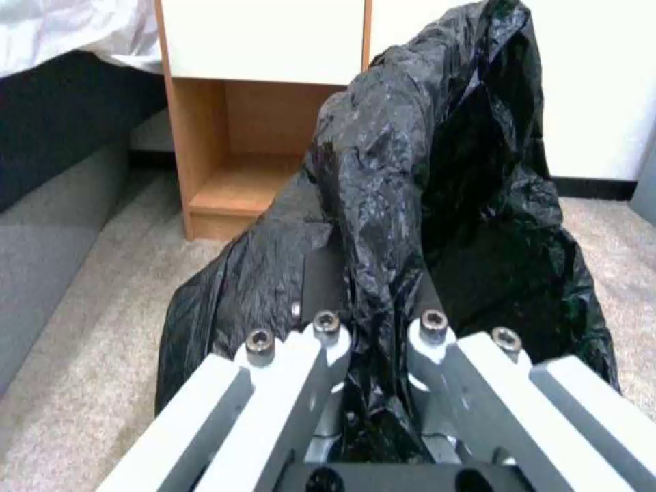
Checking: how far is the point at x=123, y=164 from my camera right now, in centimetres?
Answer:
About 92.1 cm.
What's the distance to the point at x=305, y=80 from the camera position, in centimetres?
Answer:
About 62.2 cm.
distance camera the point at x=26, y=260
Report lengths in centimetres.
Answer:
About 49.5 cm.
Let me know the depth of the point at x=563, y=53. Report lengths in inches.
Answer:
About 33.8 in.
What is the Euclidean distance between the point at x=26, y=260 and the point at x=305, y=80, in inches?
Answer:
About 19.5 in.
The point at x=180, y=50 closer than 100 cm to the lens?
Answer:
Yes.
